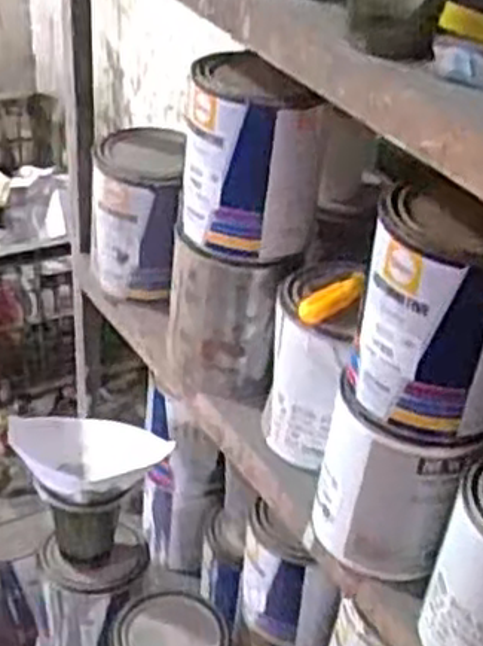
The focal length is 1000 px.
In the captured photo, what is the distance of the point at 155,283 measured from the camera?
38.26 inches

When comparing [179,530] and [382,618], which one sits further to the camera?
[179,530]

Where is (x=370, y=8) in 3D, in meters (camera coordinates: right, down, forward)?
(0.079, -0.189, 0.619)

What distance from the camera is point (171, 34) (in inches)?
63.76

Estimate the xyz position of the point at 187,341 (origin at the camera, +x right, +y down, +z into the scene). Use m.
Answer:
(-0.046, 0.017, 0.857)

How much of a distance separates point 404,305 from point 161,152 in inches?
16.66

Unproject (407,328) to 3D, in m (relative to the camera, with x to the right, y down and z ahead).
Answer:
(0.100, 0.004, 0.599)

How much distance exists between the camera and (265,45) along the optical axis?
2.168ft

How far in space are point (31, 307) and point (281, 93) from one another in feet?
2.85

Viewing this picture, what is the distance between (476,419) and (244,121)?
282mm

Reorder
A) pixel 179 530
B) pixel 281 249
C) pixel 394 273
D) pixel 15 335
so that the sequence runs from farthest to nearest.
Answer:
pixel 15 335
pixel 179 530
pixel 281 249
pixel 394 273

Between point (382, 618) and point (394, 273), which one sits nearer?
point (394, 273)

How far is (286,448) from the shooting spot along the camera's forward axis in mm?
799

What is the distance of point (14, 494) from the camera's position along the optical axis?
4.714ft

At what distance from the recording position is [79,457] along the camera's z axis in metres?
0.98

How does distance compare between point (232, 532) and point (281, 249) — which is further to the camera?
point (232, 532)

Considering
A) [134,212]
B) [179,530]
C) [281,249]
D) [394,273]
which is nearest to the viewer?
[394,273]

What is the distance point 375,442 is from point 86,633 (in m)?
0.47

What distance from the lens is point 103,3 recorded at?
168.8cm

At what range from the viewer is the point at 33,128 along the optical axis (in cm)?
185.4

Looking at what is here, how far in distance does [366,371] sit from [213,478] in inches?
18.65

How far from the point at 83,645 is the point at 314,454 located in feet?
1.22

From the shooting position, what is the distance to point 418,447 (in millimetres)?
641
